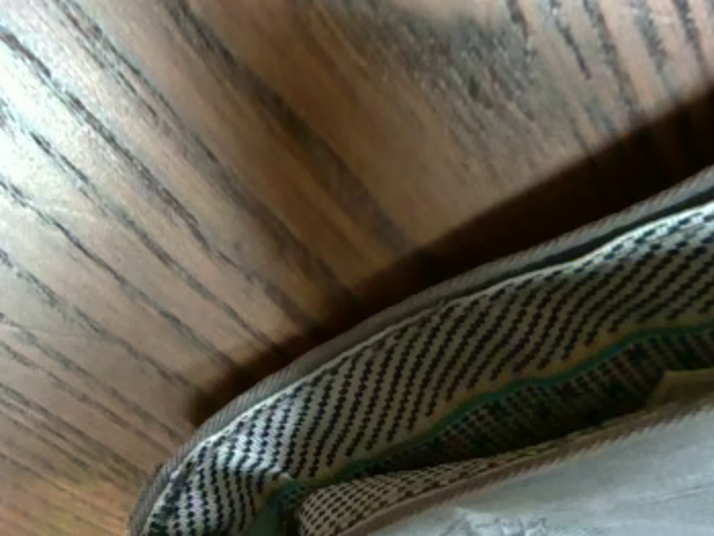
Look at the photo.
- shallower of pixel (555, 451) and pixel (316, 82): Pixel (316, 82)
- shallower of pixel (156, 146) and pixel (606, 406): Pixel (156, 146)
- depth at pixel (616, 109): 7.2 cm
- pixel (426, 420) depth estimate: 9.0 cm
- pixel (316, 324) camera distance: 8.7 cm
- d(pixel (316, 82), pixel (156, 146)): 1.8 cm
